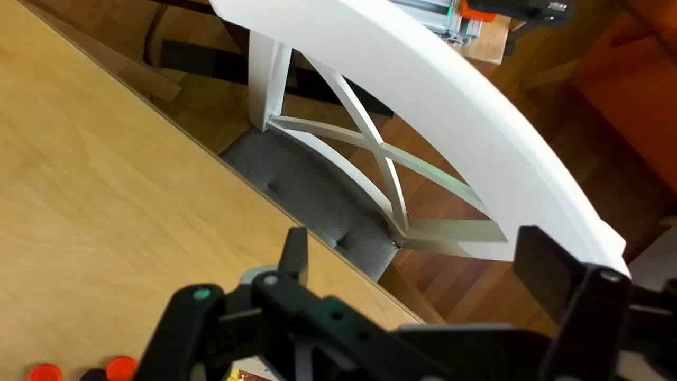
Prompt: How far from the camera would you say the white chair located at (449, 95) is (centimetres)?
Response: 28.2 cm

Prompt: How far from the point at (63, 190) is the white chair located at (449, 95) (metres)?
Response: 0.399 m

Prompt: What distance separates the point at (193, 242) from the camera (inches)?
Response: 16.8 in

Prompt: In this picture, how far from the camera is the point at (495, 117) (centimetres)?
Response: 27.6 cm

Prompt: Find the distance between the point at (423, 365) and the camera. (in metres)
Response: 0.074 m

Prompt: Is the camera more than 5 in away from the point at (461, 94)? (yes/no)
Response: yes

